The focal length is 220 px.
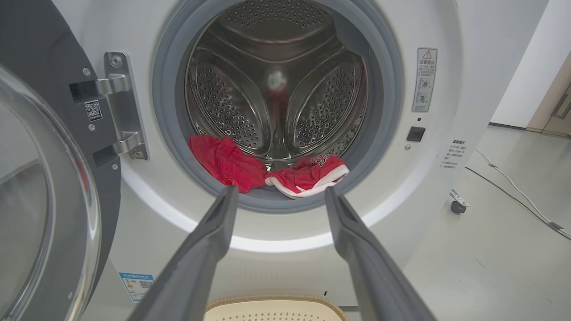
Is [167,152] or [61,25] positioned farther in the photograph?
[167,152]

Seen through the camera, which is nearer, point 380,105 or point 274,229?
point 380,105

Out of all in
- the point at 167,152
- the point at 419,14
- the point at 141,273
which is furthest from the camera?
the point at 141,273

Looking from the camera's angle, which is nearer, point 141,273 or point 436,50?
point 436,50

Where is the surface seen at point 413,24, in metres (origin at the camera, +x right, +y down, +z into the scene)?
(0.146, -0.171, 0.244)

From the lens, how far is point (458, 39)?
0.813 ft

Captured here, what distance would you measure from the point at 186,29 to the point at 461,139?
15.30 inches

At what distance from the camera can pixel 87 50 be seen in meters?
0.233

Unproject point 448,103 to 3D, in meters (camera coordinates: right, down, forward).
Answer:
(0.220, -0.093, 0.289)

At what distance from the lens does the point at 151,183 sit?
1.087 ft

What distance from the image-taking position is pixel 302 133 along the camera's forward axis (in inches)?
26.50

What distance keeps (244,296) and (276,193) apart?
22.2 centimetres

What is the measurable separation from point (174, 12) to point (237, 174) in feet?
0.754

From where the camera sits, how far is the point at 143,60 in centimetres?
25.4

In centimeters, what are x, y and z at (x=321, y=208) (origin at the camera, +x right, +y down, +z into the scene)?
(6.2, 6.7, 39.0)

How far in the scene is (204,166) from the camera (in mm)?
342

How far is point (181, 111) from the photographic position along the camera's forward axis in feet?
1.014

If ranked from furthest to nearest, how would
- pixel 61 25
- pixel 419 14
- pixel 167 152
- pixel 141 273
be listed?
pixel 141 273
pixel 167 152
pixel 419 14
pixel 61 25

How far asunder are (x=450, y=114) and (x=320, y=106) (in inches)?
14.94

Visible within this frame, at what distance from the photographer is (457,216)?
1.044 meters

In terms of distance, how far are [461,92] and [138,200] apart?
19.36 inches

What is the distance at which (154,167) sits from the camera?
1.063 ft

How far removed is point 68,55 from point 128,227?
0.917ft
